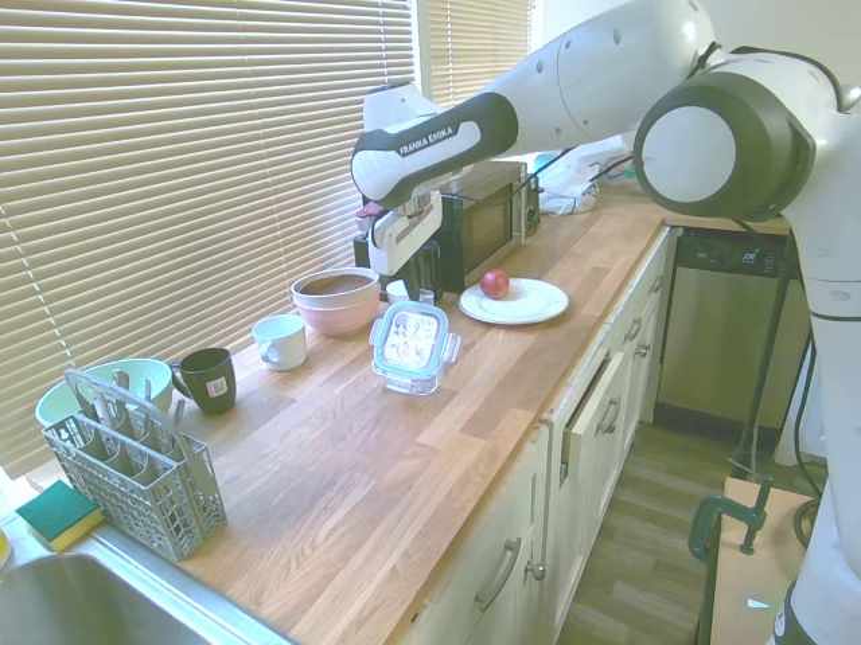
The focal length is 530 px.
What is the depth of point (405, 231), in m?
0.831
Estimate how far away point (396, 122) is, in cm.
73.2
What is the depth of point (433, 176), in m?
0.606
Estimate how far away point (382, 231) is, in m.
0.779
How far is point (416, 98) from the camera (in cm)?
71.6
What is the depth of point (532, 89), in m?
0.512
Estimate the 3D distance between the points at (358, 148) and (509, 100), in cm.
21.4
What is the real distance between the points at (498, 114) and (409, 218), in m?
0.320
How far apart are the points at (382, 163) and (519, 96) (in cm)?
18.8
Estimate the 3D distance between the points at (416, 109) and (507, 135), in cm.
22.5
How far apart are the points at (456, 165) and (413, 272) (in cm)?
32.7
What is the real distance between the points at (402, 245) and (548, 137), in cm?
34.0
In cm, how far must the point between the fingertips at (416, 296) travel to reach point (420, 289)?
2.1
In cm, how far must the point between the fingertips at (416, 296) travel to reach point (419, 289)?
2.4
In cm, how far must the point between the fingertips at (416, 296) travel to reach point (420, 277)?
4.0
